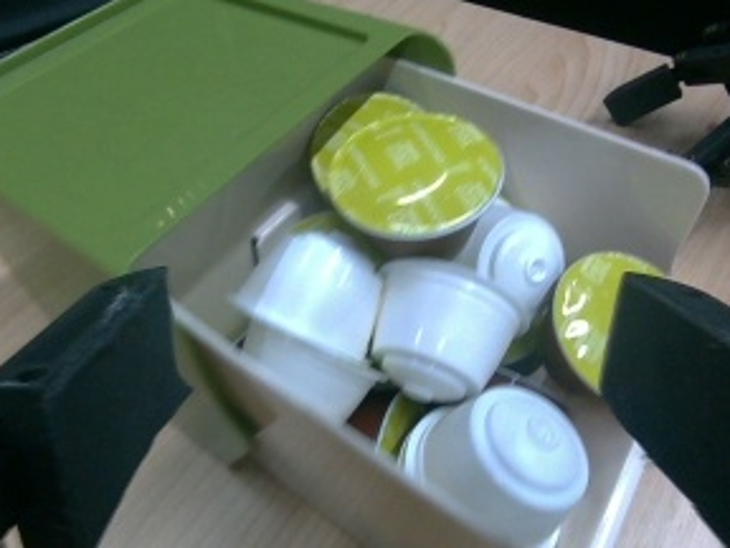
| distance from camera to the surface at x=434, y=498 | 11.2 cm |
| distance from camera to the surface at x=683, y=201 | 18.2 cm |
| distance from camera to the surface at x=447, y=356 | 16.4 cm |
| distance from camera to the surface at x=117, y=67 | 20.0 cm |
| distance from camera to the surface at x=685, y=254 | 30.1 cm |
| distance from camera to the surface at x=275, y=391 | 12.8 cm |
